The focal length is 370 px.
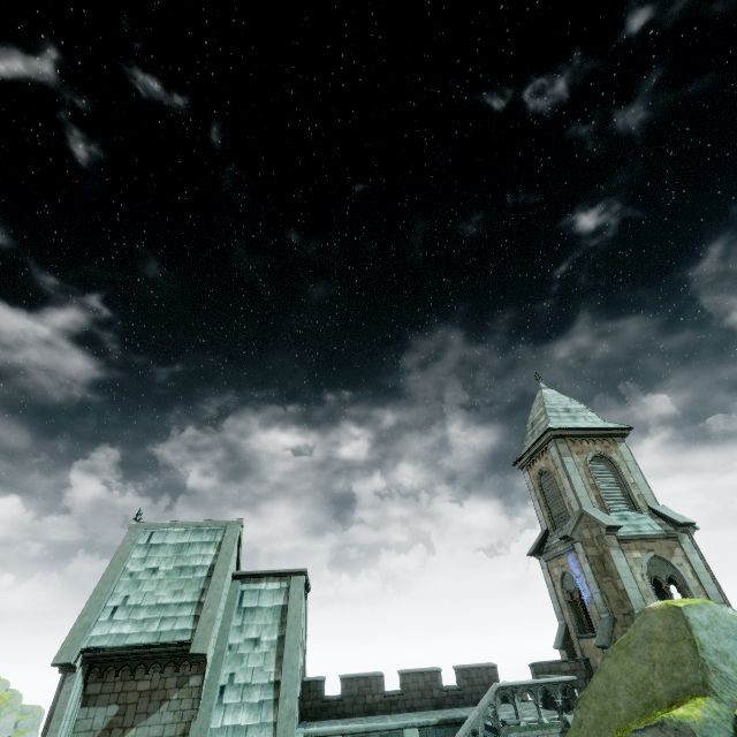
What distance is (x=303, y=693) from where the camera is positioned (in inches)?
757

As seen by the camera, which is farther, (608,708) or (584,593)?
(584,593)

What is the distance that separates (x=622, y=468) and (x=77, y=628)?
28600 millimetres

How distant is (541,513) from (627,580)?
695 centimetres

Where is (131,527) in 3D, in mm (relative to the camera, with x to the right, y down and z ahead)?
(-12071, 8136, 18797)

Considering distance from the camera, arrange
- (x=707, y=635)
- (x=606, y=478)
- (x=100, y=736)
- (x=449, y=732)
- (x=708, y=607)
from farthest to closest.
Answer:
(x=606, y=478) > (x=449, y=732) > (x=100, y=736) > (x=708, y=607) > (x=707, y=635)

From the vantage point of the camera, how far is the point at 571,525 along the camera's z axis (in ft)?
66.2

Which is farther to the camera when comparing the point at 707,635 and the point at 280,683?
the point at 280,683

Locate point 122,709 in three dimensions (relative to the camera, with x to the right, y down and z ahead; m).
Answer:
(-8.99, 12.49, 13.48)

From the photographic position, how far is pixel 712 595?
17938mm

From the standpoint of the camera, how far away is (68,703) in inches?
519

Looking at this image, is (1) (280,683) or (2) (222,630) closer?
(1) (280,683)

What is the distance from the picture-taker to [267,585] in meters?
18.0

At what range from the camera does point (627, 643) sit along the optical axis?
298 inches

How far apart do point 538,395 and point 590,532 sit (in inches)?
429

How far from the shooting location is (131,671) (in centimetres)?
1409

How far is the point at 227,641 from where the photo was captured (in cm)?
1570

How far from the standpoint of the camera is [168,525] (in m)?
19.0

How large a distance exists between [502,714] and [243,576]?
43.0ft

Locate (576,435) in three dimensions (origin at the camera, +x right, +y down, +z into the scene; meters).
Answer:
(13.33, 4.32, 23.62)

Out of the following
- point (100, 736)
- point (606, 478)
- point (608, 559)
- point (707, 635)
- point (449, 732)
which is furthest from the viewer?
point (606, 478)

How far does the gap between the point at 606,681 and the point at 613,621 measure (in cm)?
1344

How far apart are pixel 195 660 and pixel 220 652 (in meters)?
1.48
